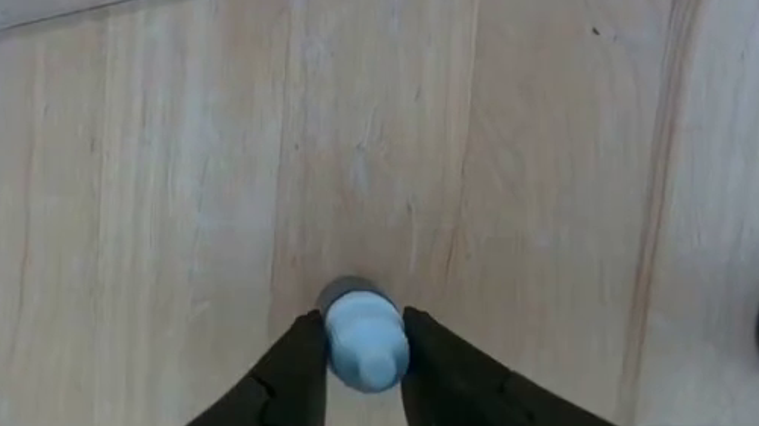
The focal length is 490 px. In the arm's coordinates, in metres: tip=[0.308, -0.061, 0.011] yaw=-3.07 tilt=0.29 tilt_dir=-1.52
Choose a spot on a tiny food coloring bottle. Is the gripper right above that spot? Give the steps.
Tiny food coloring bottle: pixel (362, 338)
Spot straight below the gripper: (357, 326)
Error right in the image ≈ -0.001 m
Error up in the image ≈ 0.001 m
Image right, in the arm's axes = (cos(yaw), sin(yaw)) = (cos(-3.07), sin(-3.07)) = (-0.997, -0.072)
Image up, in the arm's axes = (-sin(yaw), cos(yaw)) = (0.072, -0.997)
Move = error right · image right + error up · image up = -0.001 · (-0.997, -0.072) + 0.001 · (0.072, -0.997) = (0.001, -0.001) m
Target = tip + move = (0.308, -0.061) + (0.001, -0.001) = (0.309, -0.062) m
Distance to move = √(0.001² + (-0.001)²) = 0.001 m
Lined up (within 0.02 m)? 0.001 < 0.02, so yes
